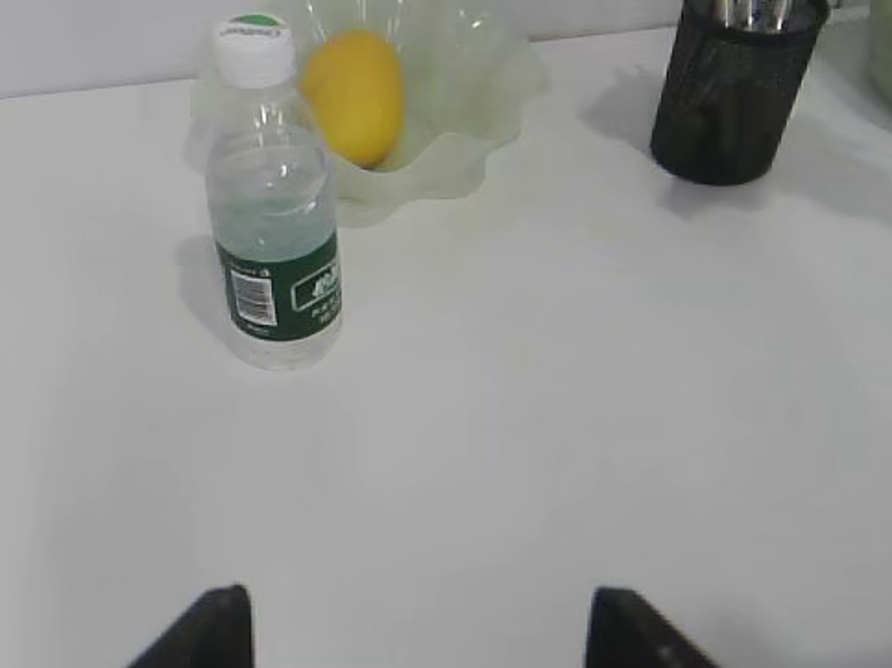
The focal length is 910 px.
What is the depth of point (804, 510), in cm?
41.9
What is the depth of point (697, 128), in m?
0.55
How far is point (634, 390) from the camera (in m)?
0.47
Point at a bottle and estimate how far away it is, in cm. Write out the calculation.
Location: (268, 170)
Edge pixels: (207, 198), (334, 184)
Apparent span = sqrt((334 - 207)^2 + (198 - 184)^2) = 128 px
Actual span ≈ 5.7 cm
Depth = focal length * actual span / apparent span = 910 * 5.7 / 128 = 40.5 cm
